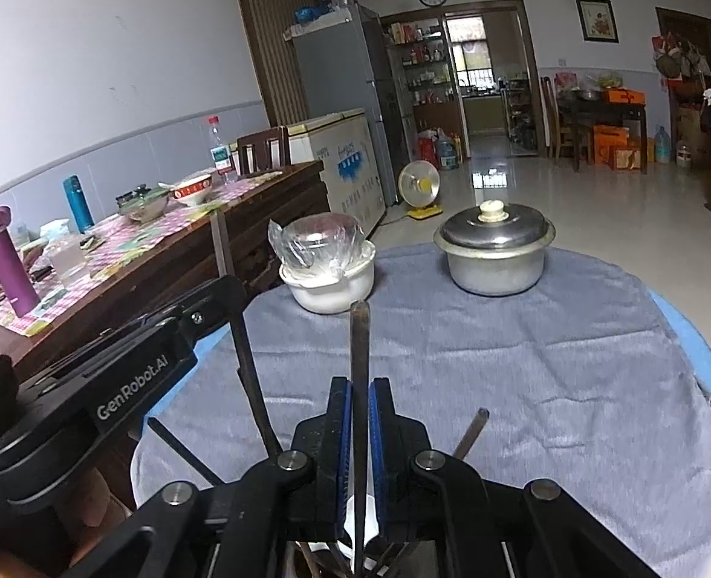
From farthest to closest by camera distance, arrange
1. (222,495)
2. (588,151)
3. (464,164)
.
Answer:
(464,164) > (588,151) > (222,495)

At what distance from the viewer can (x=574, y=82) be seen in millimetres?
3325

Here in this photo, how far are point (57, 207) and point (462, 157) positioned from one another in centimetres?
429.5

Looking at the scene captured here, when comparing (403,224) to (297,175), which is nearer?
(297,175)

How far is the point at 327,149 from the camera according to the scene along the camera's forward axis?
6.440ft

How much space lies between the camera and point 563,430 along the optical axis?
0.346 meters

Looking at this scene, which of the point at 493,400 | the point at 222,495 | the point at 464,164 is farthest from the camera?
the point at 464,164

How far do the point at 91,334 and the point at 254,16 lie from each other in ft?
9.238

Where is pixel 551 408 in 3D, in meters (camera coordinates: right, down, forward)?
(0.230, 0.141, 0.378)

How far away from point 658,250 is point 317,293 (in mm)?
2126

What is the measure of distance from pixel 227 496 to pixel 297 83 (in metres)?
3.305

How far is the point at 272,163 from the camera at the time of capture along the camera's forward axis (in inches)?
60.49

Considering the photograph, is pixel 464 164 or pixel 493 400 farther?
pixel 464 164

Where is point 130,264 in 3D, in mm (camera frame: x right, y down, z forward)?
(-387, -43, 555)

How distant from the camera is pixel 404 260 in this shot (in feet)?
2.640

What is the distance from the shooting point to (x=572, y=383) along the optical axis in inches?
15.81

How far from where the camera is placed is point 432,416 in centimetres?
42.0

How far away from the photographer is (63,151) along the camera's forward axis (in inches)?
43.71

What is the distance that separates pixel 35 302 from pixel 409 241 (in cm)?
213.2

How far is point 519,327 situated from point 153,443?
0.572 meters

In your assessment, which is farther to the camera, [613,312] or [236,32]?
[236,32]

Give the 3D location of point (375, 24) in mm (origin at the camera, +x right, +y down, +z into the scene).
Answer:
(177, -2376, 2726)

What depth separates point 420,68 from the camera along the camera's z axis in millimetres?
4089
